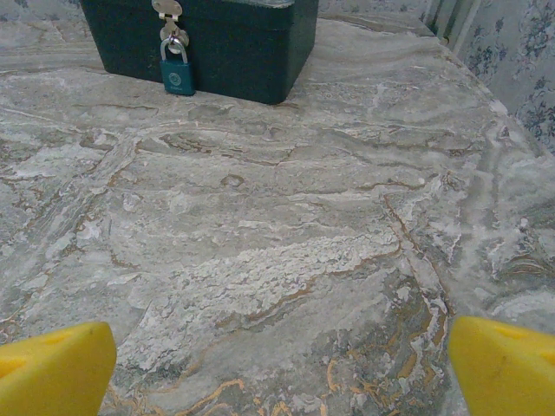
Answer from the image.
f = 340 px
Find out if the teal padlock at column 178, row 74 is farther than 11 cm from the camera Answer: yes
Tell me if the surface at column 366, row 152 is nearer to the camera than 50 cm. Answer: yes
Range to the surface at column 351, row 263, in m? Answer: ~0.182 m
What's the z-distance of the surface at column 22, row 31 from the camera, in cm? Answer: ~34.4 cm
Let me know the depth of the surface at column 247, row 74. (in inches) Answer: ~10.2 in
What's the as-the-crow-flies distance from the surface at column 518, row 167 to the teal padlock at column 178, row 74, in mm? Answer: ~260 mm
